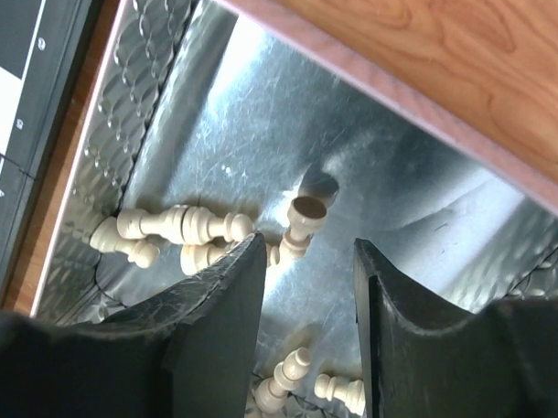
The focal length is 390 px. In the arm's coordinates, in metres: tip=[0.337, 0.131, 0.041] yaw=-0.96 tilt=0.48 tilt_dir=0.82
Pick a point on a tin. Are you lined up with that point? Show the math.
Tin: at (396, 198)
Spot straight below the gripper: (312, 229)
Gap right in the picture ≈ 0.034 m
Gap up in the picture ≈ 0.009 m
Picture right, in the arm's axes = (cos(yaw), sin(yaw)) = (cos(-0.96), sin(-0.96)) = (0.574, -0.819)
Picture up, in the arm's axes = (-sin(yaw), cos(yaw)) = (0.819, 0.574)
Move = gap right · picture right + gap up · picture up = 0.034 · (0.574, -0.819) + 0.009 · (0.819, 0.574) = (0.027, -0.023) m
Target = tip + move = (0.337, 0.131) + (0.027, -0.023) = (0.364, 0.108) m
Distance to move = √(0.027² + (-0.023)²) = 0.035 m
Lined up (within 0.02 m)? 0.035 ≥ 0.02, so no
